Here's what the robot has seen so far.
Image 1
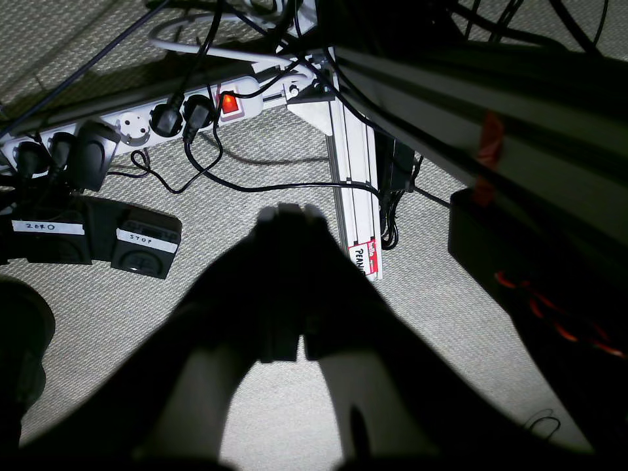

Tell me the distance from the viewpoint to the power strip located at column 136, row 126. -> Estimated at 17.4 inches.
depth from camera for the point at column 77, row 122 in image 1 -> Around 17.0 inches.
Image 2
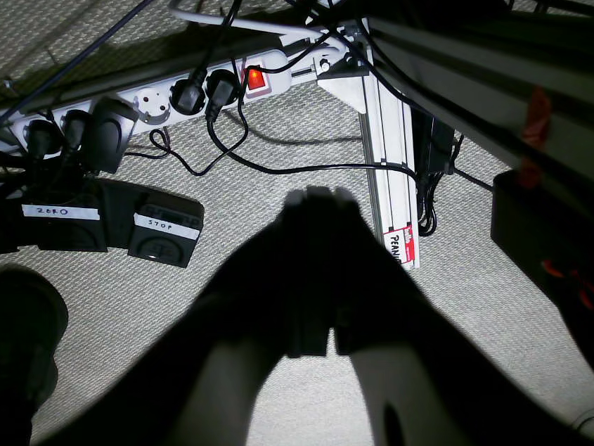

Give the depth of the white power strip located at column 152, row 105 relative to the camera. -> It's roughly 18.3 inches from the lens.
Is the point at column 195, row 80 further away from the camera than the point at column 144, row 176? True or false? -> false
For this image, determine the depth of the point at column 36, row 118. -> Looks like 18.5 inches.
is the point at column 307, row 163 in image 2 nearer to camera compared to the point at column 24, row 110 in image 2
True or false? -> false
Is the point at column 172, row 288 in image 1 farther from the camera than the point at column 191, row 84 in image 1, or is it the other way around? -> The more distant is the point at column 172, row 288 in image 1.
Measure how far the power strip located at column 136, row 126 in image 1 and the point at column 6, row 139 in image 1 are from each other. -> Straight line: 6.6 inches.
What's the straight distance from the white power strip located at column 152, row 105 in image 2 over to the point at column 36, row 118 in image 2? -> 5.5 inches
